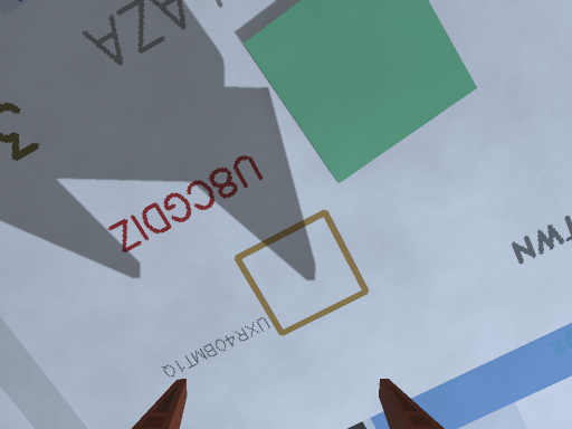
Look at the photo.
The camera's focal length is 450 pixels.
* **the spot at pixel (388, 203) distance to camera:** 21.4 cm
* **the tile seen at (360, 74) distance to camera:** 19.0 cm
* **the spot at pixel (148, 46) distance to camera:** 19.2 cm
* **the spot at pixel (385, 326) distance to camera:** 23.1 cm
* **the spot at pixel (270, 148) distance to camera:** 20.5 cm
